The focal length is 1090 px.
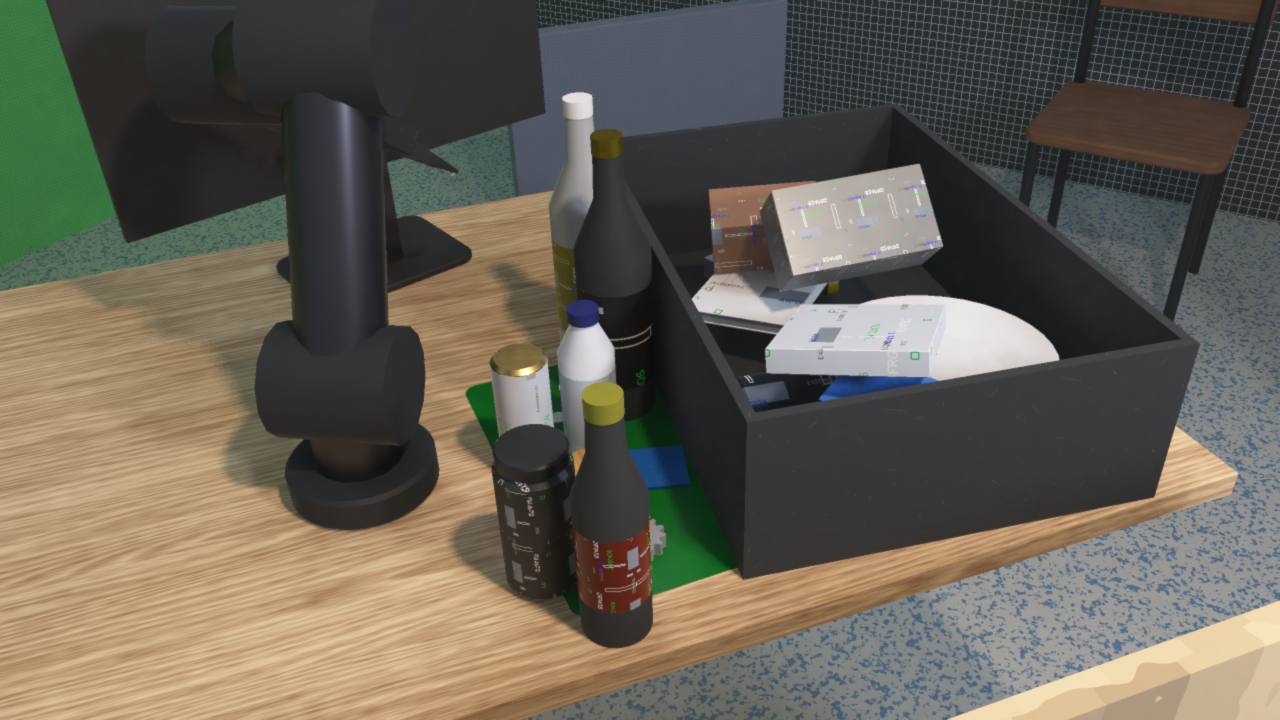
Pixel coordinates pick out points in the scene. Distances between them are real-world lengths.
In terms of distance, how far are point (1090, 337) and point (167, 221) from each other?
1.00 meters

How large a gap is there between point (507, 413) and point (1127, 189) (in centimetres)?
286.6

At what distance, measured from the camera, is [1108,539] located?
2065 mm

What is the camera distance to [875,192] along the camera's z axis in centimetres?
113.1

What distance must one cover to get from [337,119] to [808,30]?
2983mm

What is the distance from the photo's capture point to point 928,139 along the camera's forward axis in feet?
4.31

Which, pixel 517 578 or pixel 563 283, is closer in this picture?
pixel 517 578

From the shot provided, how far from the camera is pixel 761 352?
1229mm

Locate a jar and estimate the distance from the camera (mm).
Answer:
(535, 509), 863 mm

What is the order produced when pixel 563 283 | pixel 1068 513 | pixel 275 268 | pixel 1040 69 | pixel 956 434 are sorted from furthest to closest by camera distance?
pixel 1040 69
pixel 275 268
pixel 563 283
pixel 1068 513
pixel 956 434

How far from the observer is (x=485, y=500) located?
3.401ft

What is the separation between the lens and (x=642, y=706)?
5.831ft

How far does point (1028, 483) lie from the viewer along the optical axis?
95.7 cm

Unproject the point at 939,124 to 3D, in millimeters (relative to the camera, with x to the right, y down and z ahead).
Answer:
(976, -767, 3537)

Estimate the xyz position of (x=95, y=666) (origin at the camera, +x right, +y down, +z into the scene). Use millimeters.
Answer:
(-442, 249, 881)

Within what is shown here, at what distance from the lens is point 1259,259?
2945 millimetres

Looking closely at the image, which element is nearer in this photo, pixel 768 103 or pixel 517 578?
pixel 517 578

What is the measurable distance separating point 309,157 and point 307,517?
33.4 centimetres
